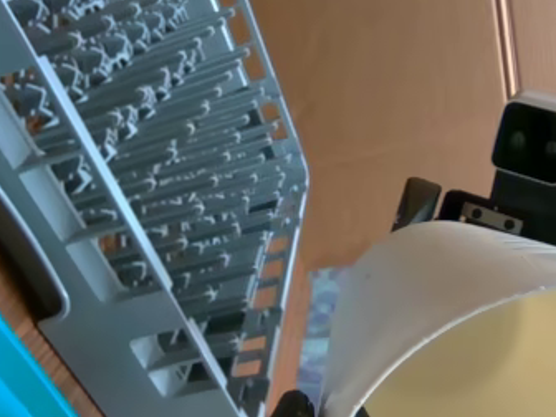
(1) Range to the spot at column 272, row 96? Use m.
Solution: 0.801 m
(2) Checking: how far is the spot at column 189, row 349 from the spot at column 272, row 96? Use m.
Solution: 0.492 m
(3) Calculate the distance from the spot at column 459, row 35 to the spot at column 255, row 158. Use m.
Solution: 0.448 m
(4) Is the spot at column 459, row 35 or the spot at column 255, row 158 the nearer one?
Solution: the spot at column 255, row 158
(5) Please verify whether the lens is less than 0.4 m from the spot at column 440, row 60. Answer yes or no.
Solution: no
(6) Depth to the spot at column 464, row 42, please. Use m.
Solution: 0.879 m
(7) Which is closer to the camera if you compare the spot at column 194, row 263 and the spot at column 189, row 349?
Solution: the spot at column 189, row 349
